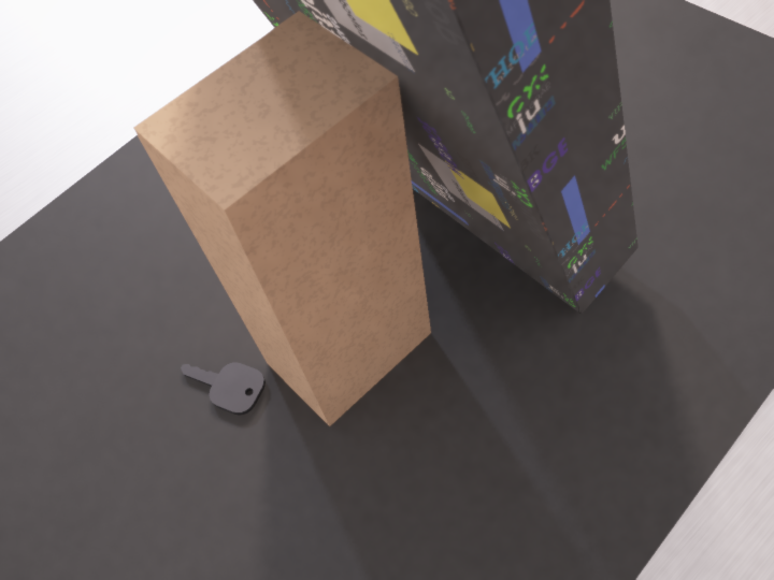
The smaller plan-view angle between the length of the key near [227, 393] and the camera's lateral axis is 24 deg.
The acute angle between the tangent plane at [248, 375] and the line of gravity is 90 deg.
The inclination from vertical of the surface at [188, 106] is 90 deg.
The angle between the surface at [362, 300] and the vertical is 0 deg.
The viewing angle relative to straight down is 31 deg.
